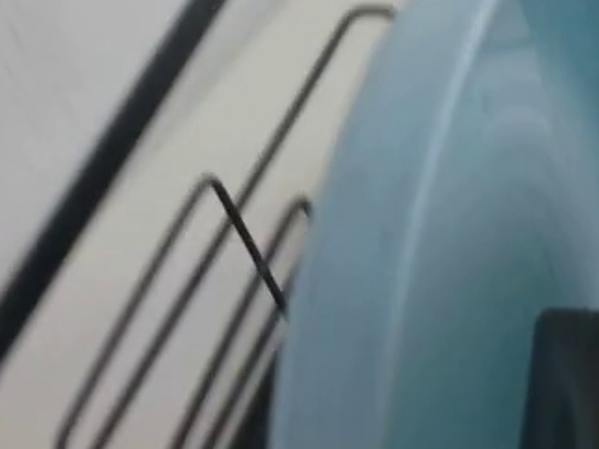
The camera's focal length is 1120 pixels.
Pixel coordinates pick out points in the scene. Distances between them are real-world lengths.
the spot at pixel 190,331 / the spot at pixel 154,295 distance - 3 cm
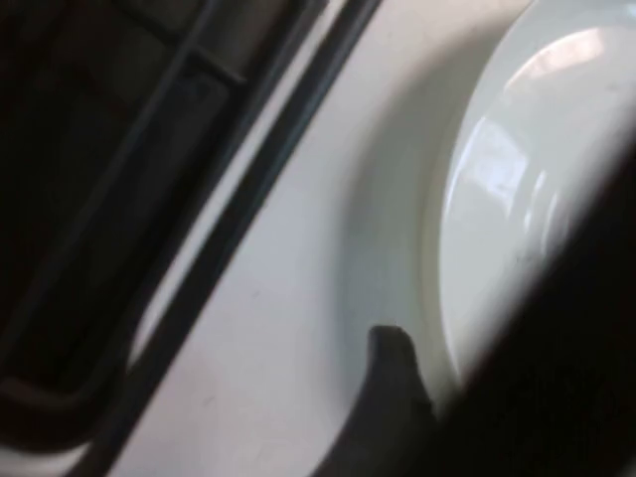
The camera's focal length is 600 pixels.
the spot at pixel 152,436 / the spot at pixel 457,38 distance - 13 cm
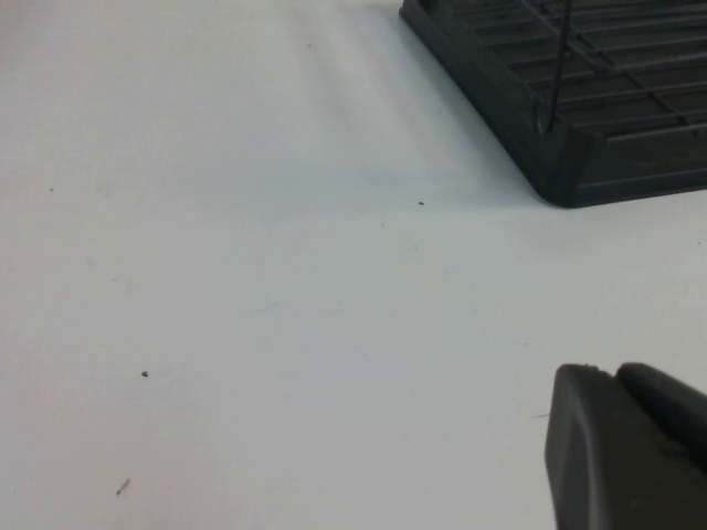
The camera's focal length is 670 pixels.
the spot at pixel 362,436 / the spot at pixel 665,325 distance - 15 cm
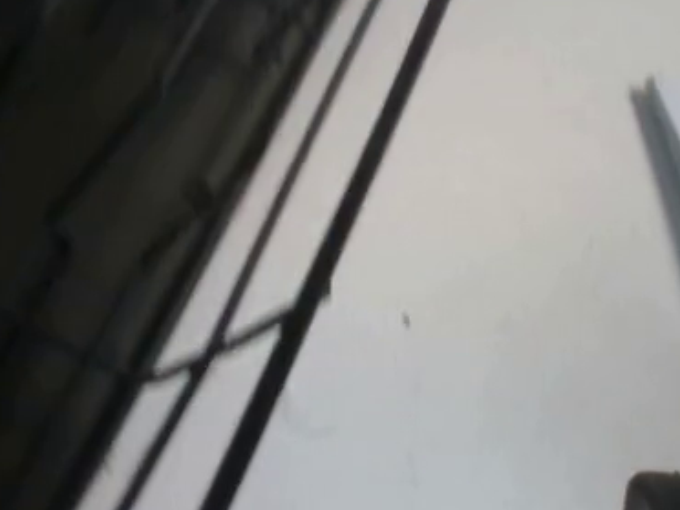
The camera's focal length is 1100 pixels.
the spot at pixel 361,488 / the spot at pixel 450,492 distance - 3 cm
